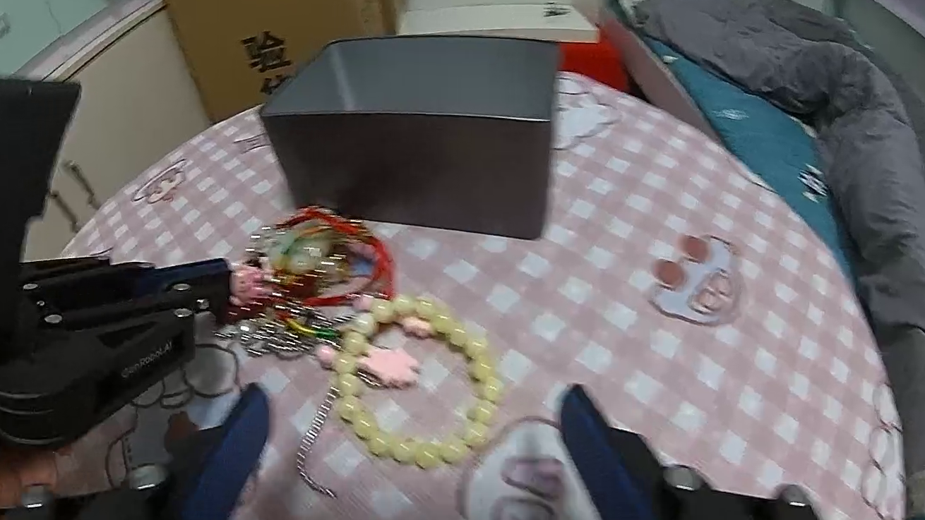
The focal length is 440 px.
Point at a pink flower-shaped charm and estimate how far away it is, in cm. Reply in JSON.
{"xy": [392, 367], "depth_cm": 17.0}
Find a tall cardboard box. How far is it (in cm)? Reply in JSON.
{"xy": [251, 10], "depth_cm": 78.6}
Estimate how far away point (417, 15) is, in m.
1.335
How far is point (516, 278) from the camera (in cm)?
19.6
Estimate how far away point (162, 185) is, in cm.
29.4
